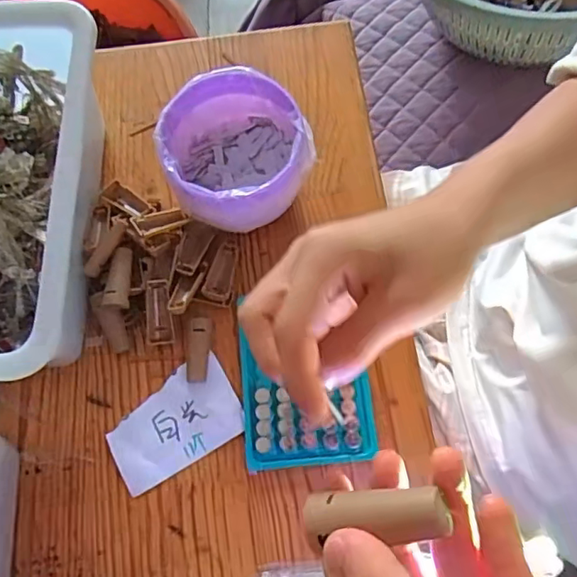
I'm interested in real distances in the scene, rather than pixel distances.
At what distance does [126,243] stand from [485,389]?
303 millimetres

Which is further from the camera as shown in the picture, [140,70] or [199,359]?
[140,70]

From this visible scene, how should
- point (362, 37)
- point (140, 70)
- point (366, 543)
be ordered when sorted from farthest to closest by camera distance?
point (362, 37)
point (140, 70)
point (366, 543)

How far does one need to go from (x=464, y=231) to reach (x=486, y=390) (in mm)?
222

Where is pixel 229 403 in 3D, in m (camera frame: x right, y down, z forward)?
(-0.045, 0.086, 0.432)

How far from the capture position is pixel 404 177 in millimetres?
532

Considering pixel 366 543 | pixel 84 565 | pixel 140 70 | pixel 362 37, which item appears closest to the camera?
pixel 366 543

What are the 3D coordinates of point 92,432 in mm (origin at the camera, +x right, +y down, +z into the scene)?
(-148, 108, 429)

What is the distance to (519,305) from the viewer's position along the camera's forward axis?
41.2cm

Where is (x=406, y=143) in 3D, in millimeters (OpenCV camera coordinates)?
(130, -162, 615)

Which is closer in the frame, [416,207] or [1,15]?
[416,207]

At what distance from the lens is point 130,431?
0.427 metres

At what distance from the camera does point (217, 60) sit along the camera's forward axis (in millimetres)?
525

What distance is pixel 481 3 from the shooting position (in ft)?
1.639

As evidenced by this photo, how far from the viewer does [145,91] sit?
1.707ft

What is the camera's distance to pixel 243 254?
466mm

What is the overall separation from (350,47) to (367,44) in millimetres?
169

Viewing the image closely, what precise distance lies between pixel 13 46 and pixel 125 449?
327 millimetres

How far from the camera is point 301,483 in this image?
1.355 feet

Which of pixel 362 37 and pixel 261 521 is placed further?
pixel 362 37

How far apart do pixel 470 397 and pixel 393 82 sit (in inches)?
14.96

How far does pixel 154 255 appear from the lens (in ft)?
1.460

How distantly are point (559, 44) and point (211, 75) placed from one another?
0.342 meters
